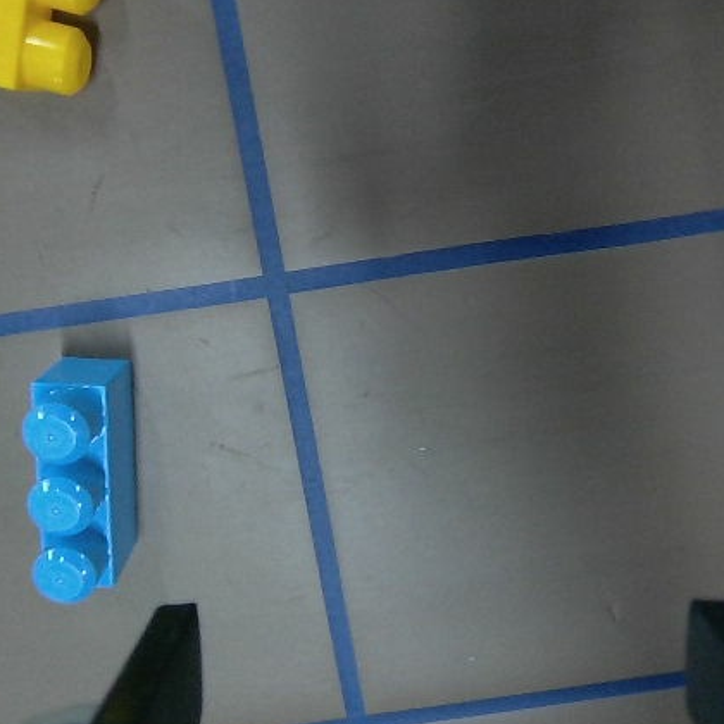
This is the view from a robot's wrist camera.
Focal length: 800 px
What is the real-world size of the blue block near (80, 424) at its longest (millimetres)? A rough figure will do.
101 mm
